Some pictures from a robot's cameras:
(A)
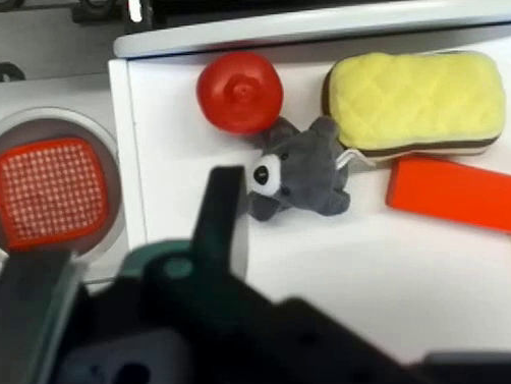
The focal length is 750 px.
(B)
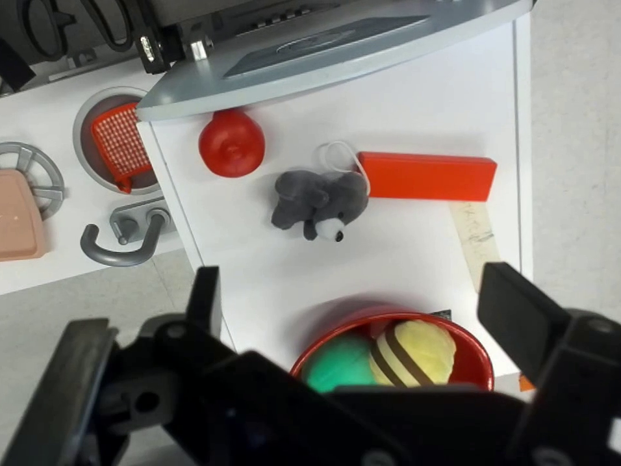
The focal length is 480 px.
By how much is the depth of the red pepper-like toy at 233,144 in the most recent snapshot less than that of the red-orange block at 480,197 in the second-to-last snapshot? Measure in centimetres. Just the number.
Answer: 10.0
